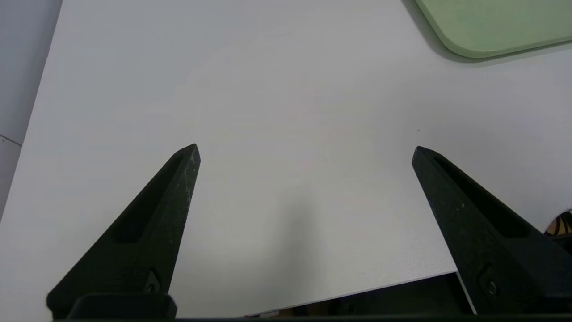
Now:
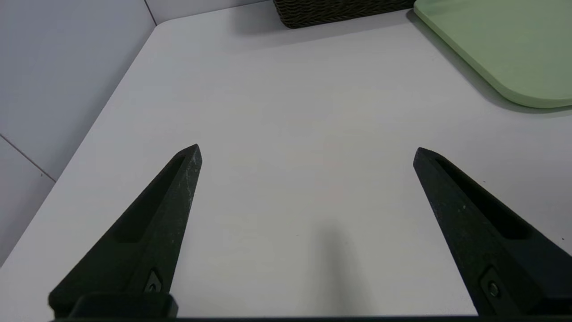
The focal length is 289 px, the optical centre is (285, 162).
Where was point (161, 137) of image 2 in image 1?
[123, 93]
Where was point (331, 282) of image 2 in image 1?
[294, 223]
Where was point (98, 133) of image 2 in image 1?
[51, 89]
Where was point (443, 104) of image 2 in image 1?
[394, 54]
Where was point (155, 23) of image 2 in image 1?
out of view
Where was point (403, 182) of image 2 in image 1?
[353, 134]
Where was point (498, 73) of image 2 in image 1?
[445, 20]
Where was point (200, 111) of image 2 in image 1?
[159, 62]
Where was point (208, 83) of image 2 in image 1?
[161, 26]
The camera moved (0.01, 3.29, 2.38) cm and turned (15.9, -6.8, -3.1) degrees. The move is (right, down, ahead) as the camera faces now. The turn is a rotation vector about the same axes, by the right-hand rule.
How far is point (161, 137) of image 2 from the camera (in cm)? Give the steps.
In image 1: (123, 93)
Lens distortion: small
Corrected for the turn = (123, 93) rotated by (-15.9, 6.8, 3.1) degrees = (171, 169)
Disparity in y = 169 − 137 = 32 px
Pixels from centre = 169 − 162 = 7 px
Depth = (focal length × move down − pixels from centre × move ahead) ÷ disparity = (289 × 3.29 − 7 × 2.38) ÷ 32 = (950.81 − 16.66) ÷ 32 = 934.15 ÷ 32 = 29.2 cm
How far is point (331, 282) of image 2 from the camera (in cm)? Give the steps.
In image 1: (294, 223)
Lens distortion: small
Corrected for the turn = (294, 223) rotated by (-15.9, 6.8, 3.1) degrees = (326, 317)
Disparity in y = 317 − 282 = 35 px
Pixels from centre = 317 − 162 = 155 px
Depth = (focal length × move down − pixels from centre × move ahead) ÷ disparity = (289 × 3.29 − 155 × 2.38) ÷ 35 = (950.81 − 368.9) ÷ 35 = 581.91 ÷ 35 = 16.6 cm
